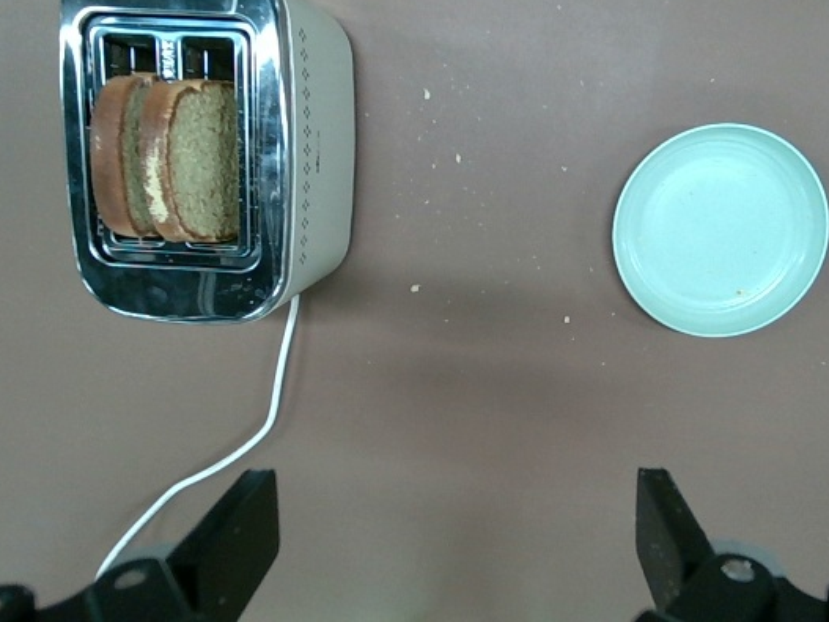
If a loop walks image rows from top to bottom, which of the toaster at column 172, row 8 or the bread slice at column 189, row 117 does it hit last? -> The bread slice
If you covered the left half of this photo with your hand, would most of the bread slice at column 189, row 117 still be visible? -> No
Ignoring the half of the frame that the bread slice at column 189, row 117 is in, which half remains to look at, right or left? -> Right
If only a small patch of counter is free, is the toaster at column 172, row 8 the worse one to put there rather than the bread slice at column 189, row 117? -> Yes
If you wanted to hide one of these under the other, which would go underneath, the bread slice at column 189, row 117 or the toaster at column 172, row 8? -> The bread slice
